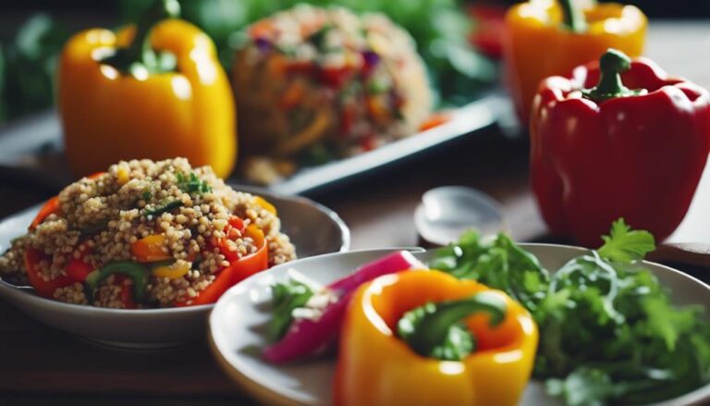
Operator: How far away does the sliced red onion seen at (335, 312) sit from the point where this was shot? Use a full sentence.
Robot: The depth at the sliced red onion seen at (335, 312) is 608 millimetres.
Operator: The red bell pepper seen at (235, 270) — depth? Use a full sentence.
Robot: From the lens, the red bell pepper seen at (235, 270) is about 658 millimetres away.
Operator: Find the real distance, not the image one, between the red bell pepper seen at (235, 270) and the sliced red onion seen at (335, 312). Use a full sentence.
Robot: The red bell pepper seen at (235, 270) and the sliced red onion seen at (335, 312) are 70 millimetres apart.
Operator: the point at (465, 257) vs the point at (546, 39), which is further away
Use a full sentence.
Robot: As for the point at (465, 257) and the point at (546, 39), the farther away is the point at (546, 39).
